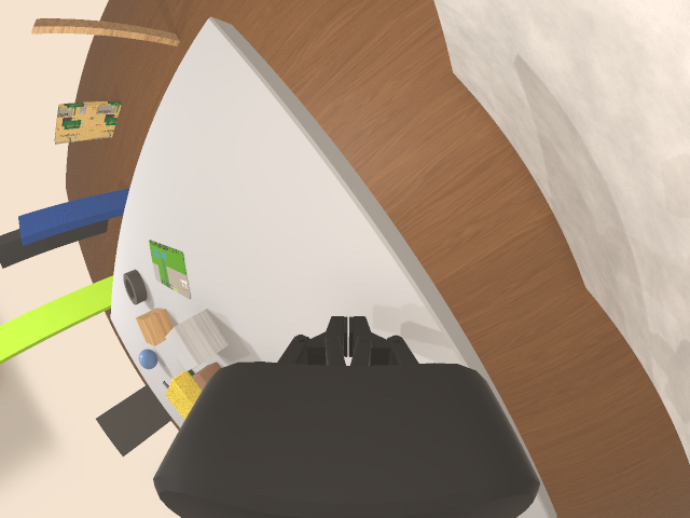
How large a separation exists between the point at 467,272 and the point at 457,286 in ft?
0.173

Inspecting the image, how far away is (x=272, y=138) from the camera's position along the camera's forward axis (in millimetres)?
156

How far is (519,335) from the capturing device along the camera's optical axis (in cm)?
70.1

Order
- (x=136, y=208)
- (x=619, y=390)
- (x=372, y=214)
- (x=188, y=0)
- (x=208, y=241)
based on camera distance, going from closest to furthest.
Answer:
(x=372, y=214) → (x=208, y=241) → (x=136, y=208) → (x=619, y=390) → (x=188, y=0)

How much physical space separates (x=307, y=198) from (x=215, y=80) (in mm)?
129

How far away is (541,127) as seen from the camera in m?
0.310

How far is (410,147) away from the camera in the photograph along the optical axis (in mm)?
697

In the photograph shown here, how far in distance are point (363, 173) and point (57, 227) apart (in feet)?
5.966

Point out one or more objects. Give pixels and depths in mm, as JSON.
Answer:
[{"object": "ball", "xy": [148, 358], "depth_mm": 364}, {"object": "block", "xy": [196, 340], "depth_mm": 221}, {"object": "cube", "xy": [205, 375], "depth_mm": 254}, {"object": "sponge", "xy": [183, 392], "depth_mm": 292}, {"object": "card", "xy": [169, 268], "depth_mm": 260}]

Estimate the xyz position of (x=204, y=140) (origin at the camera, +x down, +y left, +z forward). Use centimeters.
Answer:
(-9.5, 11.3, 18.4)

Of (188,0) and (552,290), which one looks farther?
(188,0)

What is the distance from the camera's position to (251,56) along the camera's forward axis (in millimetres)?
156

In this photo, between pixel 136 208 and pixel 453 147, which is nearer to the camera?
pixel 136 208

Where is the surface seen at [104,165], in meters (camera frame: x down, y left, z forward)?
(-0.879, 2.270, 1.740)

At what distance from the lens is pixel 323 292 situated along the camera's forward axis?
173mm

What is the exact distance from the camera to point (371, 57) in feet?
2.136

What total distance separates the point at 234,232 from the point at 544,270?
77.6cm

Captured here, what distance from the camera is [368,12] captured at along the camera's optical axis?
59.7cm
